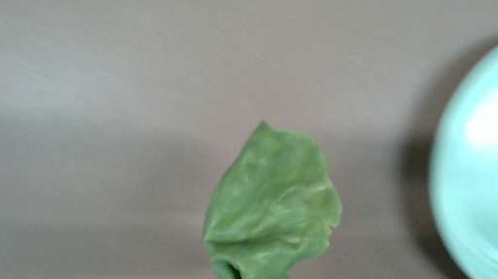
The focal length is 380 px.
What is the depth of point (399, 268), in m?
0.273
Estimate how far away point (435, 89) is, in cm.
25.9
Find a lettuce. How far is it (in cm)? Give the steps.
Location: (272, 215)
Edges: (206, 211), (326, 247)
Size in the image = √((326 − 206)² + (247 − 211)²) = 125 px
Actual size ≈ 4.8 cm
Distance from the camera = focal length × actual size ÷ size in the image = 380 × 4.8 ÷ 125 = 14.6 cm
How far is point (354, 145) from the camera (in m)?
0.261
